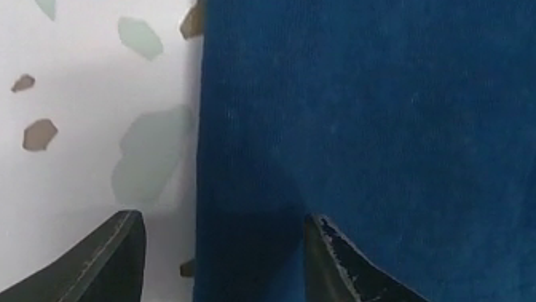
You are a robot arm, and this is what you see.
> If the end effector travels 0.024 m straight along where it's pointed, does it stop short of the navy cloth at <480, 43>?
Yes
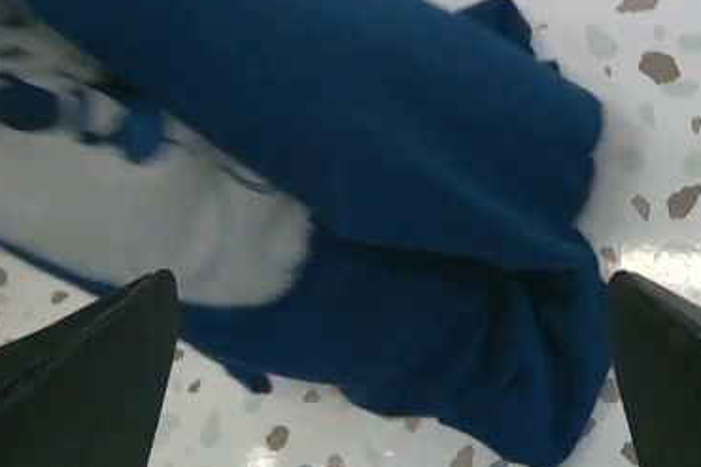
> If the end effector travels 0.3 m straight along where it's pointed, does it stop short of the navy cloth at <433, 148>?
No
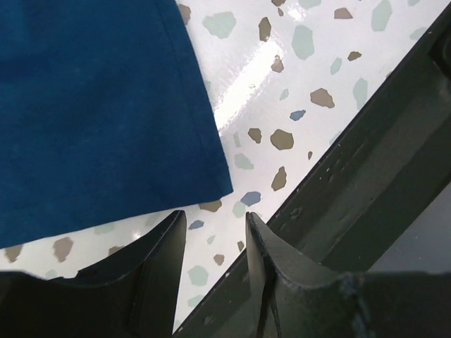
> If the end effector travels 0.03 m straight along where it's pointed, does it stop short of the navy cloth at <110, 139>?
Yes
